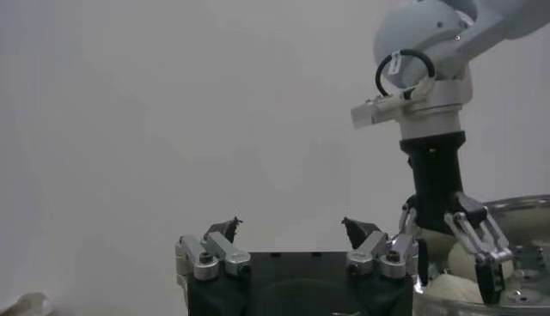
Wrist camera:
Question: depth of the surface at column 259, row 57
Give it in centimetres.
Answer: Somewhere near 61.5 cm.

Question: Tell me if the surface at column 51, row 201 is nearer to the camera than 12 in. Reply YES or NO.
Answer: NO.

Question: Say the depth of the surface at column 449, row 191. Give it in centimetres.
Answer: Somewhere near 30.5 cm.

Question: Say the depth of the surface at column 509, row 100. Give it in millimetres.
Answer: 658 mm.

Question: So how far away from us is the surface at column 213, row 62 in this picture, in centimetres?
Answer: The surface at column 213, row 62 sits about 60.8 cm away.

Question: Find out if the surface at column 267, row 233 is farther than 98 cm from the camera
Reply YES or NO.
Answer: NO.

